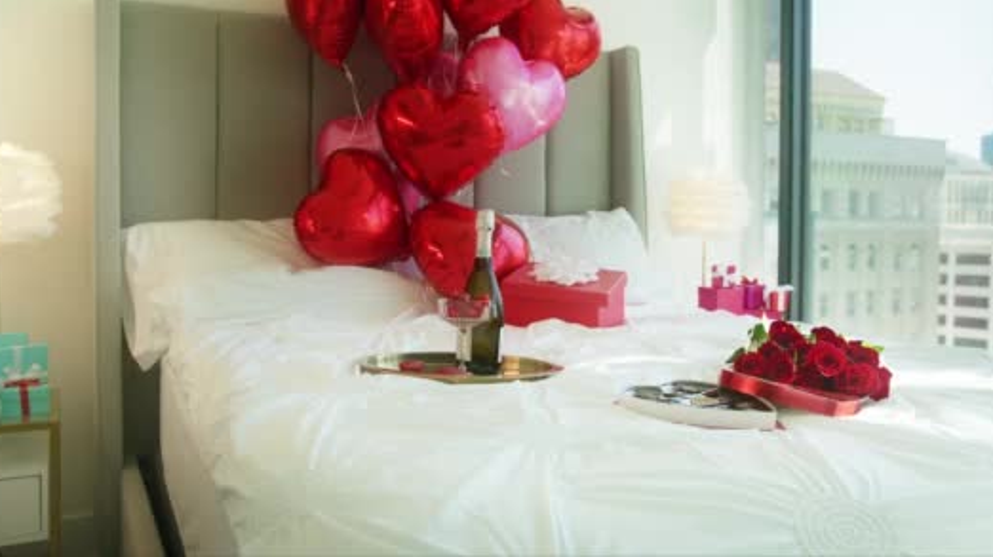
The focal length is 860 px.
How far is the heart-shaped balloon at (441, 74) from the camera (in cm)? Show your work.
Opposite edges: (443, 50), (443, 93)
Physical span: about 11.5 cm
Apparent span = 93 - 50 = 43 px
Distance = focal length * physical span / apparent span = 860 * 11.5 / 43 = 230.0 cm
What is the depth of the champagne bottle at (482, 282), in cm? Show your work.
Opposite edges: (486, 209), (485, 376)
Physical span: about 29.5 cm
Apparent span = sqrt((486 - 485)^2 + (376 - 209)^2) = 167 px
Distance = focal length * physical span / apparent span = 860 * 29.5 / 167 = 151.9 cm
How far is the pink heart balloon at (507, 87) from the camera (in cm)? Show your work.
Opposite edges: (482, 38), (537, 139)
Physical span: about 30.3 cm
Apparent span = sqrt((537 - 482)^2 + (139 - 38)^2) = 115 px
Distance = focal length * physical span / apparent span = 860 * 30.3 / 115 = 226.6 cm
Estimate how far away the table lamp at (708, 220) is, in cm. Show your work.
Opposite edges: (706, 169), (706, 284)
Physical span: about 40.7 cm
Apparent span = 284 - 169 = 115 px
Distance = focal length * physical span / apparent span = 860 * 40.7 / 115 = 304.4 cm
